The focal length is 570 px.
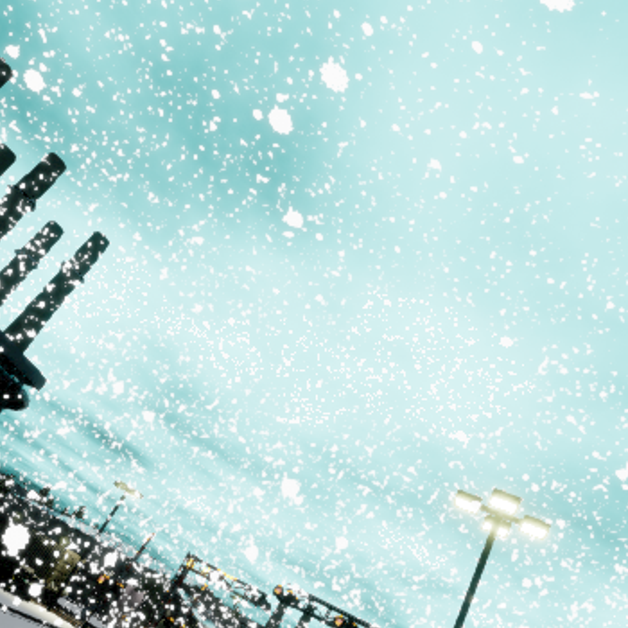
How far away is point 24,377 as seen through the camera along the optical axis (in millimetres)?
29024

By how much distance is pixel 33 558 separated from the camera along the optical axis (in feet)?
125

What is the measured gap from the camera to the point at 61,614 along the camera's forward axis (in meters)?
37.0

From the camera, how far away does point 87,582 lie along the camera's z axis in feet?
222

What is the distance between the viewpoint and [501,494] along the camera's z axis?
14.6 metres

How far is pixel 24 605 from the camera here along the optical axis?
29859mm

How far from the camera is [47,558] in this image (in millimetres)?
37853

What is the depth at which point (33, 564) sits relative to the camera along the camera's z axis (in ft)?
124
